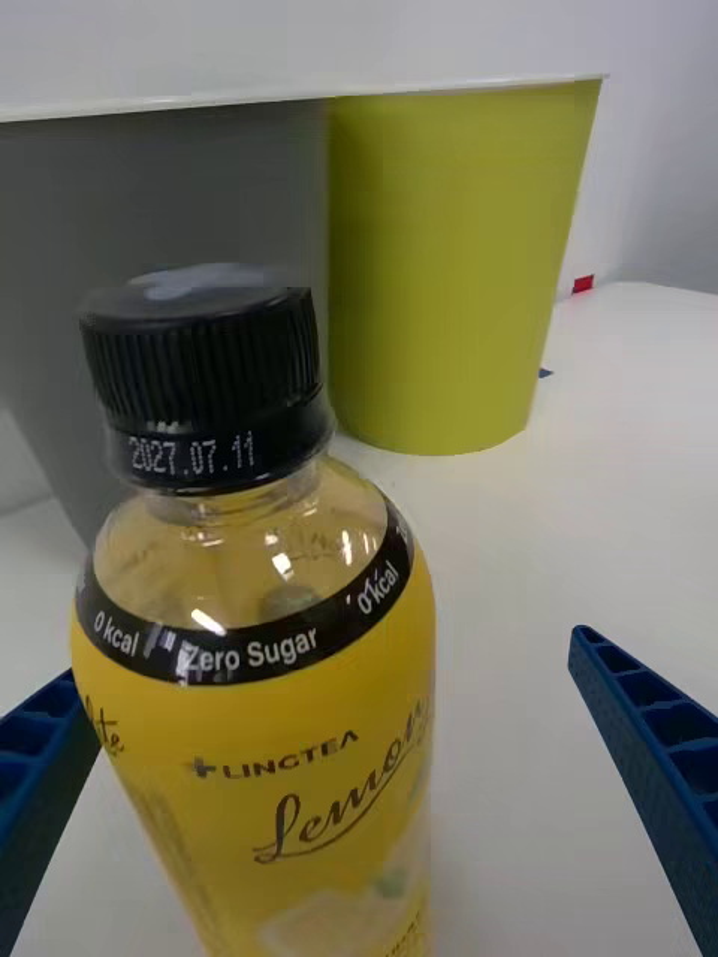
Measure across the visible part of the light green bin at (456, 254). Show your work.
True size ≈ 22.5 cm
Opposite edges: (464, 89), (466, 451)
Size in pixels = √((466 − 464)² + (451 − 89)²) = 362 px
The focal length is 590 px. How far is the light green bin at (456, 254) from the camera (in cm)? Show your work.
Depth = focal length × true size / size in pixels = 590 × 22.5 / 362 = 36.7 cm
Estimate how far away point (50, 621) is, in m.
0.32
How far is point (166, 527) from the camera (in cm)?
8.1
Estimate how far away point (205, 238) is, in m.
0.22
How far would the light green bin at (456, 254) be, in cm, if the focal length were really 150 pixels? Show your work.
Depth = focal length × true size / size in pixels = 150 × 22.5 / 362 = 9.3 cm
